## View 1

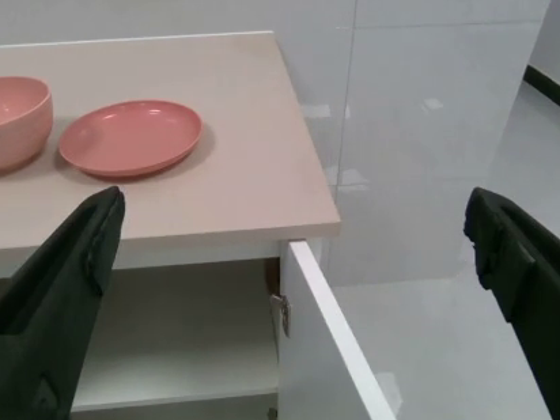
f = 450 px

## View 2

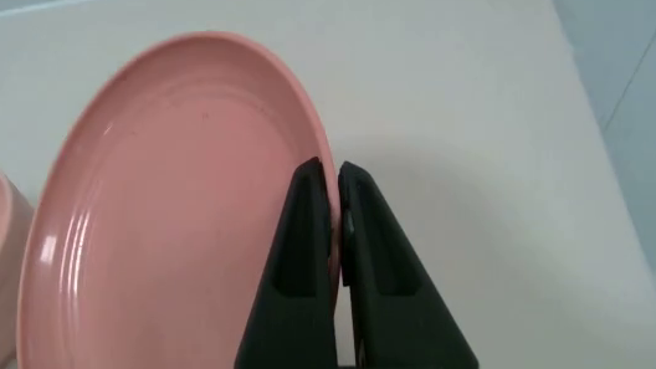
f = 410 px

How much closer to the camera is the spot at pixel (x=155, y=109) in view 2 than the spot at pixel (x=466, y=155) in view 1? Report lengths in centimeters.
97.8 centimetres
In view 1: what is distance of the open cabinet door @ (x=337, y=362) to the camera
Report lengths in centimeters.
approximately 36.3 centimetres
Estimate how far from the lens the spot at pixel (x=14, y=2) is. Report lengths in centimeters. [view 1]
approximately 79.2 centimetres
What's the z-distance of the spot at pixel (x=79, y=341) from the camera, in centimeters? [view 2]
approximately 16.5 centimetres
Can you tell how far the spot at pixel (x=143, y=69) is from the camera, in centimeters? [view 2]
approximately 16.5 centimetres
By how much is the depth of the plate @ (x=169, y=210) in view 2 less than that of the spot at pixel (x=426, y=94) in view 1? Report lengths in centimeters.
85.0 centimetres
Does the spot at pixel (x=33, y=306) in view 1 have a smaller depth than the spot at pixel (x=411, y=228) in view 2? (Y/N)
Y
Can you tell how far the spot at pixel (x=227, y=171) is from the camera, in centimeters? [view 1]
approximately 48.9 centimetres
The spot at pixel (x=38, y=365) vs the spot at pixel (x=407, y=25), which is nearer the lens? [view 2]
the spot at pixel (x=38, y=365)
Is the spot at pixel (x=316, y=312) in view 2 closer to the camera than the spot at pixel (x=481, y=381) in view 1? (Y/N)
Y
